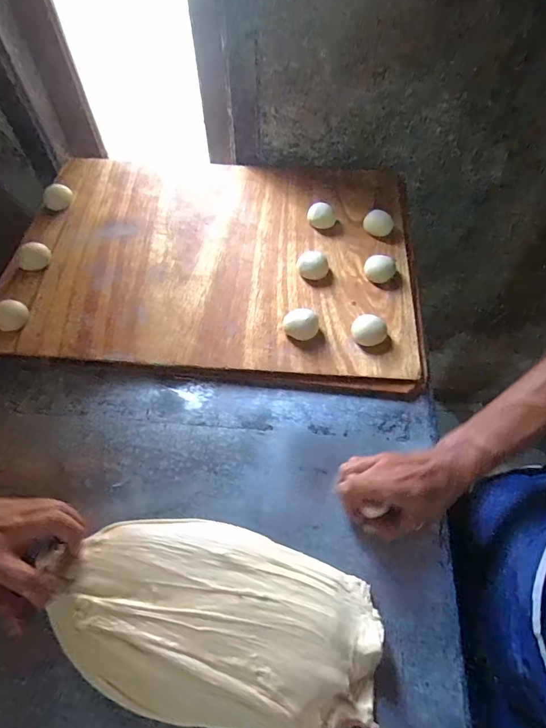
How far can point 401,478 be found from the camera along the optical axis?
41.8cm

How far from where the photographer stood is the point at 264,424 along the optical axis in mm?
509

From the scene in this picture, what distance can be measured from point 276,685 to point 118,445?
29.3 cm

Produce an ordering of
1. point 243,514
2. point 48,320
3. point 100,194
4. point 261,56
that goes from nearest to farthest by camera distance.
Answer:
1. point 243,514
2. point 48,320
3. point 261,56
4. point 100,194

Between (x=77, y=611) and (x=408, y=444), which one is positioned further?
(x=408, y=444)

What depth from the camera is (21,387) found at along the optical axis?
53.4 centimetres

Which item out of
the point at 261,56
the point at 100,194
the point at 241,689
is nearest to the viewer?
the point at 241,689

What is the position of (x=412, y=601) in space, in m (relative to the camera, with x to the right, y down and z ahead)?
(0.140, 0.237, 0.415)

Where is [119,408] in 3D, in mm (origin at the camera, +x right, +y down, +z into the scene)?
(-195, 56, 522)

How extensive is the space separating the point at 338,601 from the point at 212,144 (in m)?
0.792

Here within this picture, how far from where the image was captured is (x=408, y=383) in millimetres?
525

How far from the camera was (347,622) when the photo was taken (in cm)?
38.5

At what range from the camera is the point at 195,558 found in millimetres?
413

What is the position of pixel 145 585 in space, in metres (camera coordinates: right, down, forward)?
(-0.123, 0.214, 0.399)

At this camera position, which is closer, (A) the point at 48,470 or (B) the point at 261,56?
(A) the point at 48,470

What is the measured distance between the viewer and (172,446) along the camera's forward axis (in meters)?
0.493

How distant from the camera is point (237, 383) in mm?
539

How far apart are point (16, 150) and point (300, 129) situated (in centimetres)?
54.5

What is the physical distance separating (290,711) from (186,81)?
936 mm

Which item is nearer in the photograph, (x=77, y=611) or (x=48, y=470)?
(x=77, y=611)

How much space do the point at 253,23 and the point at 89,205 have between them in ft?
1.255

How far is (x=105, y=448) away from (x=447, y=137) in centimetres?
72.6

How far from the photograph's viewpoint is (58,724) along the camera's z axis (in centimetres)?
36.6
